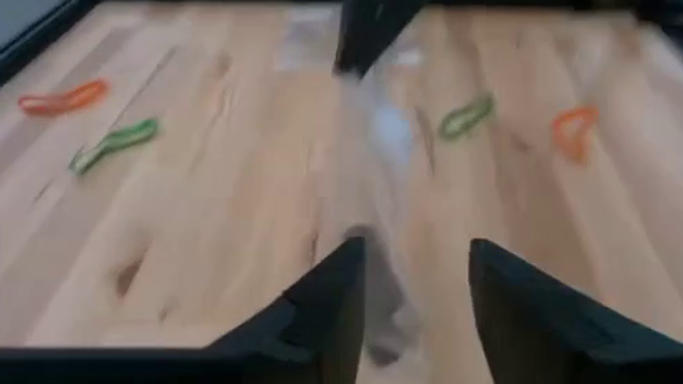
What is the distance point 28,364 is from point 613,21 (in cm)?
68.1

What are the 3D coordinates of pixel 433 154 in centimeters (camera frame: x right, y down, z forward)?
(7.9, -3.2, 37.7)

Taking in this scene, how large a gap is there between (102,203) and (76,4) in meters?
0.372

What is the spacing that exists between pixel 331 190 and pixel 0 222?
0.241 meters

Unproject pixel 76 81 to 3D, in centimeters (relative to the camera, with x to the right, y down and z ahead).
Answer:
(-27.2, -11.4, 48.0)

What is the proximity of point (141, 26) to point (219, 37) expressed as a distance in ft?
0.354

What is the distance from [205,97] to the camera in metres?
0.450

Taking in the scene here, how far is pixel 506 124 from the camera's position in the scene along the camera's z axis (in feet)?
1.321

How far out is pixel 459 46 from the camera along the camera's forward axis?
50.9cm

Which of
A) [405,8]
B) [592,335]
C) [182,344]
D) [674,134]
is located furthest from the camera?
[674,134]

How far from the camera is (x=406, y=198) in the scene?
34.2cm

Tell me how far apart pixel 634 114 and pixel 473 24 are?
0.230 metres

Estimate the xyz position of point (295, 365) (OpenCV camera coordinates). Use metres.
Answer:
(-0.005, 0.020, 0.053)

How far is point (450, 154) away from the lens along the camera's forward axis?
0.376 metres

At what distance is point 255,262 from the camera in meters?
0.307

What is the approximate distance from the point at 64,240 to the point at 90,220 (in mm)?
21

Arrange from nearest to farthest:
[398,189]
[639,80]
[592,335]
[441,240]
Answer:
[592,335]
[441,240]
[398,189]
[639,80]

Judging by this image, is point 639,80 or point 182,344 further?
point 639,80

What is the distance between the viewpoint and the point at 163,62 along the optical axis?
502 millimetres

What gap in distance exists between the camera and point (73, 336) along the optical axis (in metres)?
0.276

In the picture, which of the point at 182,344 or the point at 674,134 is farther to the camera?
the point at 674,134

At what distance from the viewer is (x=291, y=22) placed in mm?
562

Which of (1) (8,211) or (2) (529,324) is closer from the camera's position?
(2) (529,324)
